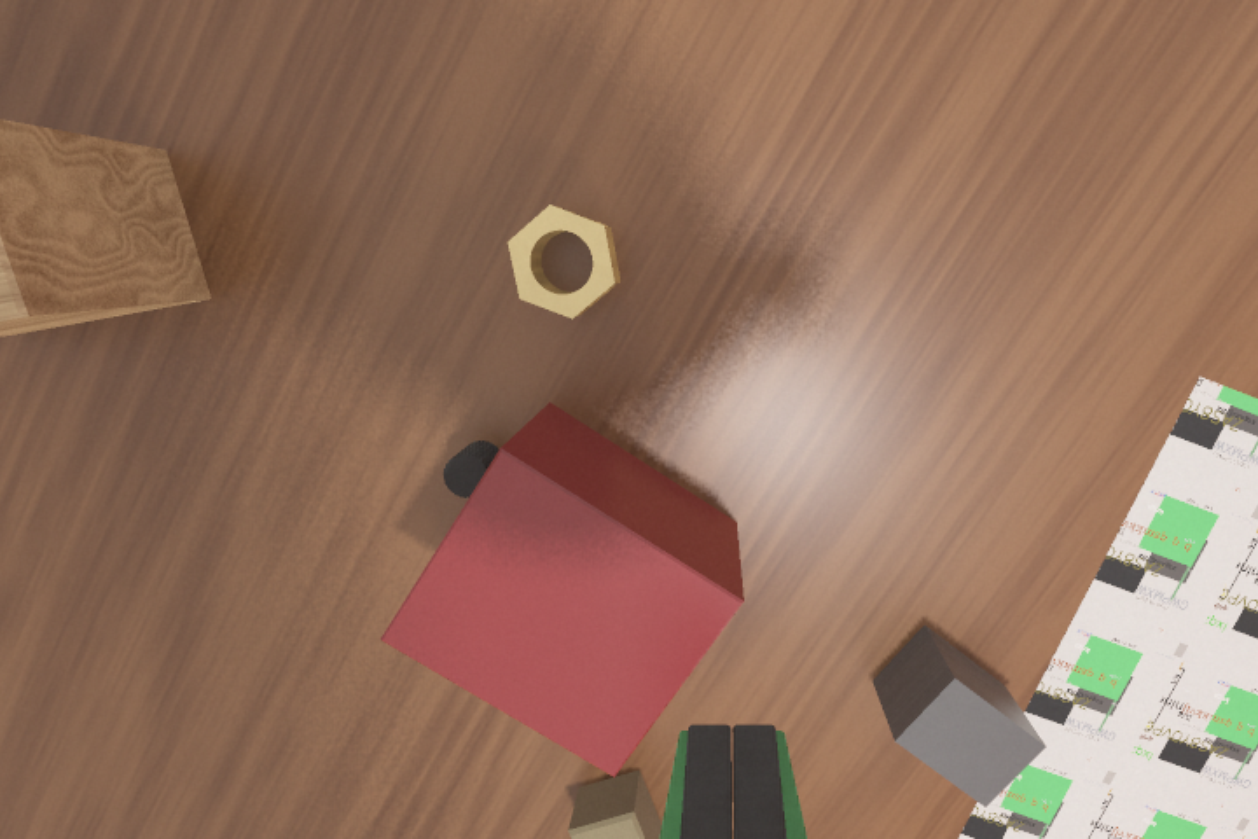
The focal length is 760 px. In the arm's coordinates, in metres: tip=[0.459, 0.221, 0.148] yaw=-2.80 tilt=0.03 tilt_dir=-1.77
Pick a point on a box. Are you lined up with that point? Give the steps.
Box: pixel (573, 589)
Where the gripper would land: (720, 476)
Gap right in the picture ≈ -0.043 m
Gap up in the picture ≈ -0.012 m
Picture right, in the arm's axes = (cos(yaw), sin(yaw)) = (cos(-2.80), sin(-2.80)) = (-0.942, -0.335)
Picture up, in the arm's axes = (-sin(yaw), cos(yaw)) = (0.335, -0.942)
Move = gap right · picture right + gap up · picture up = -0.043 · (-0.942, -0.335) + (-0.012) · (0.335, -0.942) = (0.036, 0.026) m
Goal = tip + move = (0.459, 0.221) + (0.036, 0.026) = (0.495, 0.247) m
Distance to move = √(0.036² + 0.026²) = 0.044 m
Lined up (within 0.02 m)? 0.044 ≥ 0.02, so no
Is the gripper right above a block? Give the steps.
Block: pixel (956, 717)
Where the gripper would land: (720, 476)
Gap right in the picture ≈ 0.079 m
Gap up in the picture ≈ -0.075 m
Picture right, in the arm's axes = (cos(yaw), sin(yaw)) = (cos(-2.80), sin(-2.80)) = (-0.942, -0.335)
Picture up, in the arm's axes = (-sin(yaw), cos(yaw)) = (0.335, -0.942)
Move = gap right · picture right + gap up · picture up = 0.079 · (-0.942, -0.335) + (-0.075) · (0.335, -0.942) = (-0.100, 0.044) m
Goal = tip + move = (0.459, 0.221) + (-0.100, 0.044) = (0.359, 0.265) m
Distance to move = √((-0.100)² + 0.044²) = 0.109 m
Lined up (within 0.02 m)? 0.109 ≥ 0.02, so no
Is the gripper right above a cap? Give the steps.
Cap: pixel (469, 467)
Where the gripper would land: (720, 476)
Gap right in the picture ≈ -0.086 m
Gap up in the picture ≈ 0.012 m
Picture right, in the arm's axes = (cos(yaw), sin(yaw)) = (cos(-2.80), sin(-2.80)) = (-0.942, -0.335)
Picture up, in the arm's axes = (-sin(yaw), cos(yaw)) = (0.335, -0.942)
Move = gap right · picture right + gap up · picture up = -0.086 · (-0.942, -0.335) + 0.012 · (0.335, -0.942) = (0.085, 0.018) m
Goal = tip + move = (0.459, 0.221) + (0.085, 0.018) = (0.544, 0.239) m
Distance to move = √(0.085² + 0.018²) = 0.087 m
Lined up (within 0.02 m)? 0.087 ≥ 0.02, so no
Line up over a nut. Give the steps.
Nut: pixel (533, 271)
Where the gripper would land: (720, 476)
Gap right in the picture ≈ -0.061 m
Gap up in the picture ≈ 0.077 m
Picture right, in the arm's axes = (cos(yaw), sin(yaw)) = (cos(-2.80), sin(-2.80)) = (-0.942, -0.335)
Picture up, in the arm's axes = (-sin(yaw), cos(yaw)) = (0.335, -0.942)
Move = gap right · picture right + gap up · picture up = -0.061 · (-0.942, -0.335) + 0.077 · (0.335, -0.942) = (0.083, -0.052) m
Goal = tip + move = (0.459, 0.221) + (0.083, -0.052) = (0.542, 0.169) m
Distance to move = √(0.083² + (-0.052)²) = 0.098 m
Lined up before the move (within 0.02 m)? 0.098 ≥ 0.02, so no
